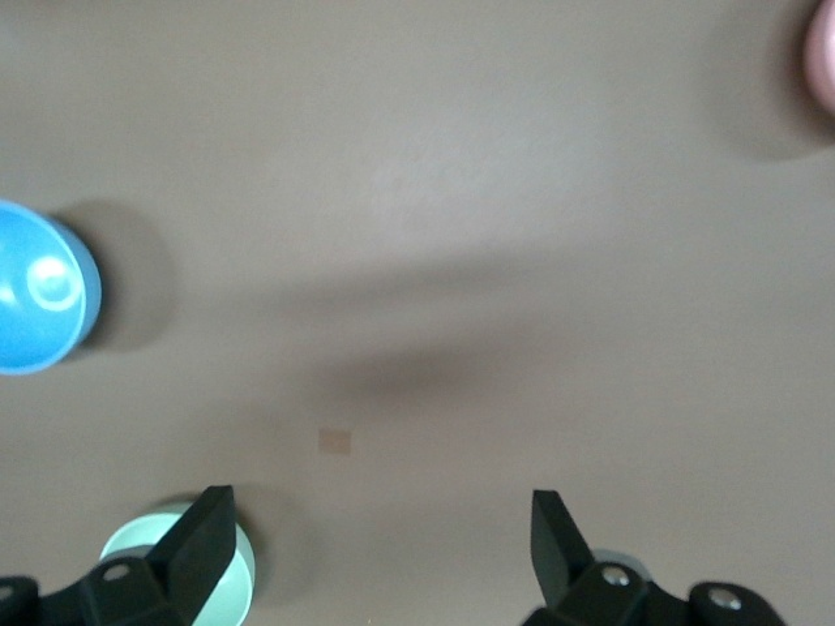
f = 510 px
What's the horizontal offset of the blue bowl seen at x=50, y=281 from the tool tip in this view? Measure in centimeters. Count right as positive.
-31.2
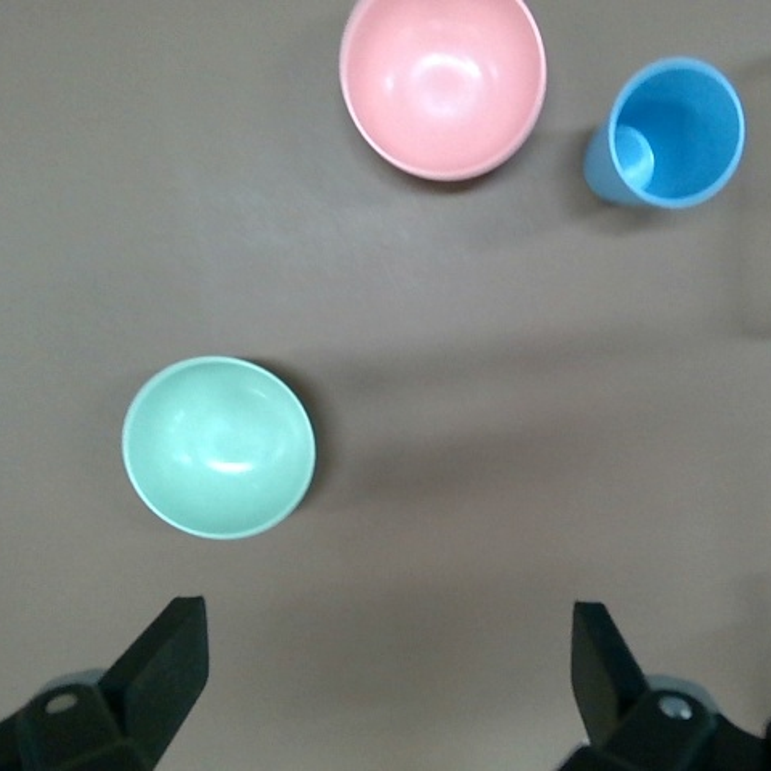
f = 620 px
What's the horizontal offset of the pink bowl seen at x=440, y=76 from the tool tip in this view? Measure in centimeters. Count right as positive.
1.7
